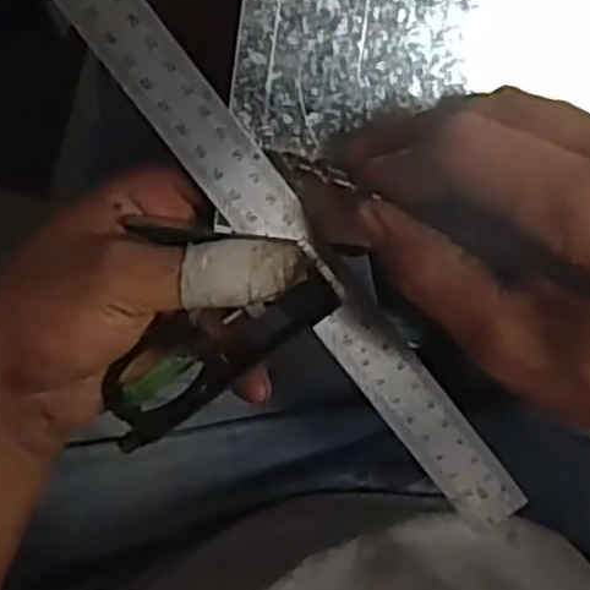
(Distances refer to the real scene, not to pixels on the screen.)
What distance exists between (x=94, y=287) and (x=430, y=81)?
5.49 inches

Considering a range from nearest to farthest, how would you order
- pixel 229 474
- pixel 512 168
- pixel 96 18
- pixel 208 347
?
pixel 512 168
pixel 96 18
pixel 208 347
pixel 229 474

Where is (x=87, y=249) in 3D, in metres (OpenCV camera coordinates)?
(-0.071, -0.016, 0.296)

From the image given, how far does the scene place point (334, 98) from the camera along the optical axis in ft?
1.02

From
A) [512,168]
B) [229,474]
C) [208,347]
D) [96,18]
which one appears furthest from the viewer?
[229,474]

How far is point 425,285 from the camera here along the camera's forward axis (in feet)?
0.85

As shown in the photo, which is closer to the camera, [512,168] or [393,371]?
[512,168]

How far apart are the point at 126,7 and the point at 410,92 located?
105 millimetres

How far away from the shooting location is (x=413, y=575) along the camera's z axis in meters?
0.36

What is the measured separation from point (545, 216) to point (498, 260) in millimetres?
27

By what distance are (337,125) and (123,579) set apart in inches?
10.02

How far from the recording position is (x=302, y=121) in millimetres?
310

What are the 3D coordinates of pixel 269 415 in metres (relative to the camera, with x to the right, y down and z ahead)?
(-0.013, 0.062, 0.458)

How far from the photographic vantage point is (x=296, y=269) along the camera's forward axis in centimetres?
30.2

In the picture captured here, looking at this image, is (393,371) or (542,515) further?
(542,515)

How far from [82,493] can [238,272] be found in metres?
0.19

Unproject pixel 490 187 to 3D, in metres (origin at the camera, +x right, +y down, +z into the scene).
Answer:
(0.054, -0.030, 0.237)

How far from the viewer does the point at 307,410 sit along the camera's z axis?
466 mm

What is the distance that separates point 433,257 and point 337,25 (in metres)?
0.10

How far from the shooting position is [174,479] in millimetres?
443

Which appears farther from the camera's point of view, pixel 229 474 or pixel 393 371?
pixel 229 474

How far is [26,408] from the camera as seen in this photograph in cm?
31.8

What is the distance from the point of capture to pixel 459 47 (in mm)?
306
